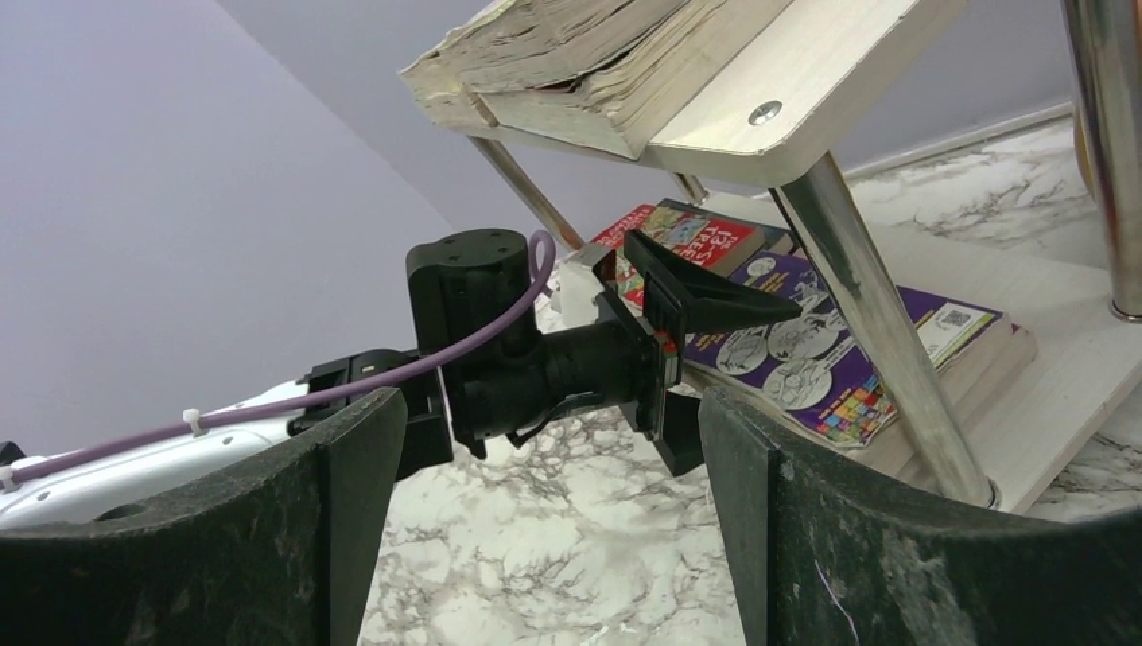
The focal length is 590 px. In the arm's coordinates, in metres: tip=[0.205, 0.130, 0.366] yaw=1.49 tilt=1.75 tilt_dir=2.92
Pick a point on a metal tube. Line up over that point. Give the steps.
Metal tube: at (815, 201)
Where the gripper would land: below the image
Gap right in the image: about 0.084 m
Gap up in the image: about 0.084 m
Image right, in the arm's axes = (cos(yaw), sin(yaw)) = (cos(1.49), sin(1.49)) = (0.081, 0.997)
Image up, in the arm's axes = (-sin(yaw), cos(yaw)) = (-0.997, 0.081)
Move = gap right * image right + gap up * image up = 0.084 * (0.081, 0.997) + 0.084 * (-0.997, 0.081) = (-0.077, 0.091) m
Target = tip + move = (0.205, 0.130) + (-0.077, 0.091) = (0.128, 0.221) m
Length of the move = sqrt((-0.077)^2 + 0.091^2) = 0.119 m
Lined up before moving (within 0.02 m)? 0.119 >= 0.02, so no
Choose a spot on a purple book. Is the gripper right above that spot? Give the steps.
Purple book: at (799, 360)
Where the gripper would land: below the image
Gap right in the image: about 0.041 m
Gap up in the image: about 0.178 m
Image right, in the arm's axes = (cos(yaw), sin(yaw)) = (cos(1.49), sin(1.49)) = (0.081, 0.997)
Image up, in the arm's axes = (-sin(yaw), cos(yaw)) = (-0.997, 0.081)
Move = gap right * image right + gap up * image up = 0.041 * (0.081, 0.997) + 0.178 * (-0.997, 0.081) = (-0.174, 0.055) m
Target = tip + move = (0.205, 0.130) + (-0.174, 0.055) = (0.031, 0.185) m
Length of the move = sqrt((-0.174)^2 + 0.055^2) = 0.182 m
Lined up (within 0.02 m)? 0.182 >= 0.02, so no
